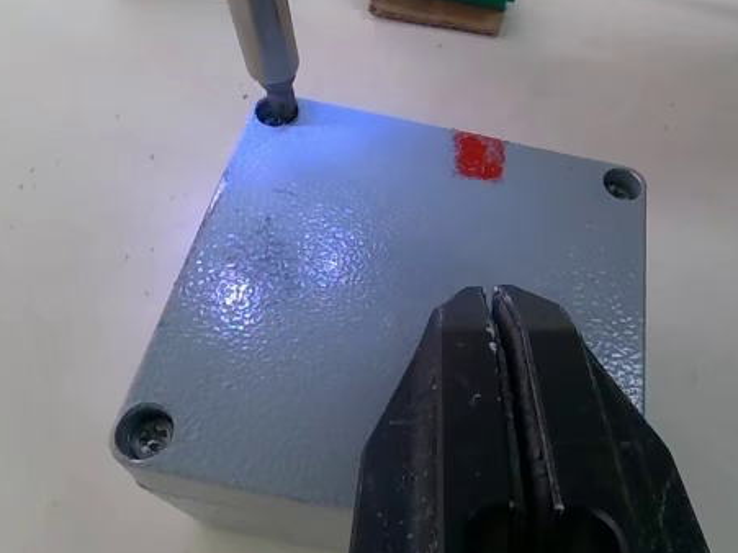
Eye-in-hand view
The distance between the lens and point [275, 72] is 11.0 centimeters.
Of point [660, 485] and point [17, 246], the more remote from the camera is point [17, 246].
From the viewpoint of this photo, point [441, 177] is 11.4 centimeters away.
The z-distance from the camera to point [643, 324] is 10.3 centimeters.
